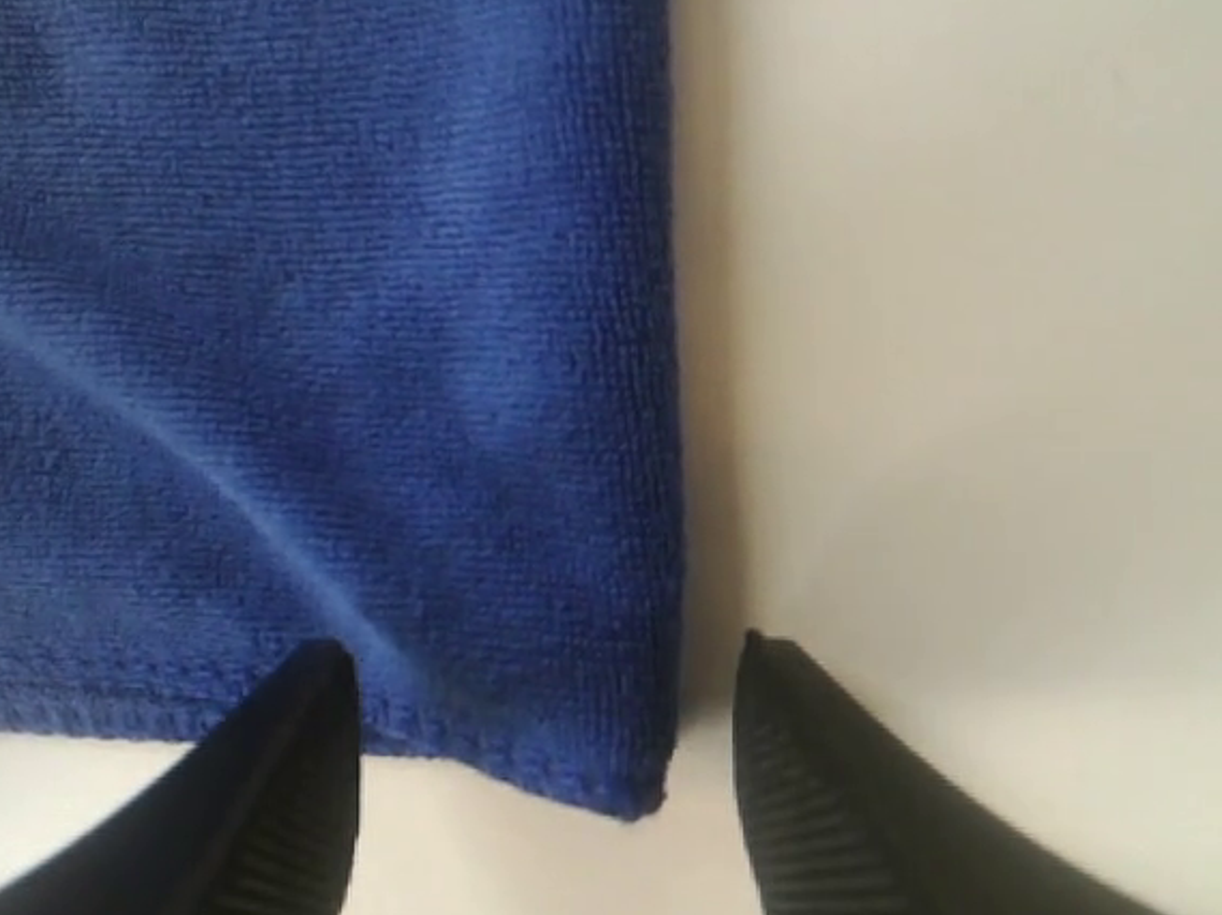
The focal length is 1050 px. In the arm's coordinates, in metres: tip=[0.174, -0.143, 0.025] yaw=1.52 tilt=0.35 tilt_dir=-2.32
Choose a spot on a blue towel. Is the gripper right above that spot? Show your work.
Blue towel: pixel (260, 276)
Spot straight below the gripper: (546, 715)
Offset right in the image ≈ -0.038 m
Offset up in the image ≈ 0.049 m
Image right, in the arm's axes = (cos(yaw), sin(yaw)) = (cos(1.52), sin(1.52)) = (0.051, 0.999)
Image up, in the arm's axes = (-sin(yaw), cos(yaw)) = (-0.999, 0.051)
Move = offset right · image right + offset up · image up = -0.038 · (0.051, 0.999) + 0.049 · (-0.999, 0.051) = (-0.051, -0.035) m
Target = tip + move = (0.174, -0.143) + (-0.051, -0.035) = (0.123, -0.178) m
Distance to move = √((-0.051)² + (-0.035)²) = 0.062 m
Lined up (within 0.02 m)? 0.062 ≥ 0.02, so no
